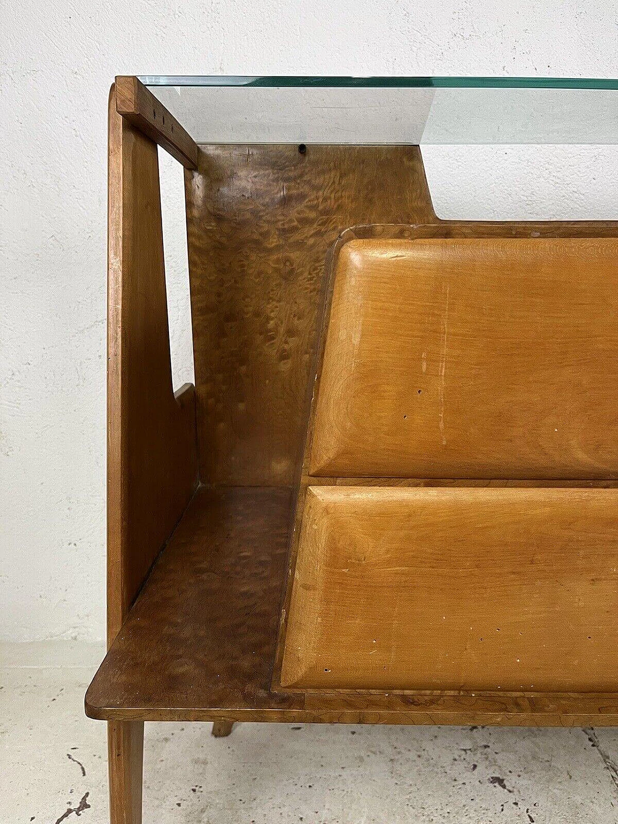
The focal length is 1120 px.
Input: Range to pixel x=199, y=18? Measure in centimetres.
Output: 142.4
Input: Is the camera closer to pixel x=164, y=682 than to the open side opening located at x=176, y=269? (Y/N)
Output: Y
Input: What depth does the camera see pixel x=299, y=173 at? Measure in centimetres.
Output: 132.6
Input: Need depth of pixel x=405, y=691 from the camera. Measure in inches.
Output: 34.8
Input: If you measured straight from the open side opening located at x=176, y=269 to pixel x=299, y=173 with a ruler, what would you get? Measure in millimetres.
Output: 256
